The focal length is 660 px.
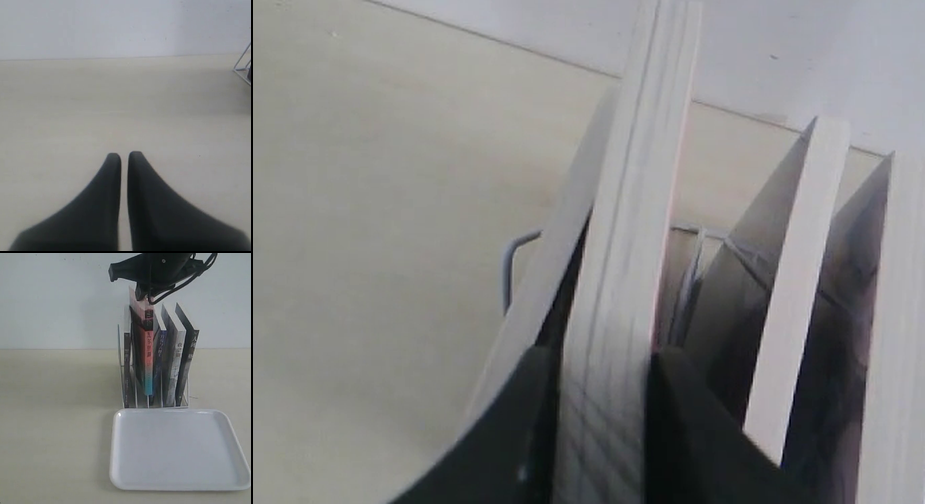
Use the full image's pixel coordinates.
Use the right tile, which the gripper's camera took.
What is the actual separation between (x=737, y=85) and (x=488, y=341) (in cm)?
22.7

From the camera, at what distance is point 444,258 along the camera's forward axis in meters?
0.425

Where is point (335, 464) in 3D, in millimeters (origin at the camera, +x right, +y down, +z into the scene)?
(-142, 119, 387)

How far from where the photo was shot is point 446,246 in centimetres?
42.8

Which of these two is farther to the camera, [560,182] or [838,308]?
[560,182]

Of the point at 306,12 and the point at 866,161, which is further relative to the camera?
the point at 306,12

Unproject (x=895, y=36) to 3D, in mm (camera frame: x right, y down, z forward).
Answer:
(156, -110, 333)

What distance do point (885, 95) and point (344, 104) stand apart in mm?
356

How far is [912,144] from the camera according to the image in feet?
1.338

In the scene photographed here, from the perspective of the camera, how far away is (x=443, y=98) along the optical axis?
0.467 meters

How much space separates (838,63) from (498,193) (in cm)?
22.3

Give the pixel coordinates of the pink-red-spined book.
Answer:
[628, 194]

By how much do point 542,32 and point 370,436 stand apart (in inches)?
11.14

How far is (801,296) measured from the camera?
184 mm

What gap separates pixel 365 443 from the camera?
0.390 metres

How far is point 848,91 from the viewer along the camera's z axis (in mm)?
387

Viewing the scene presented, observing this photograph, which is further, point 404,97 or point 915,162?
point 404,97

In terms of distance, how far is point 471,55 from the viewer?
1.566 ft
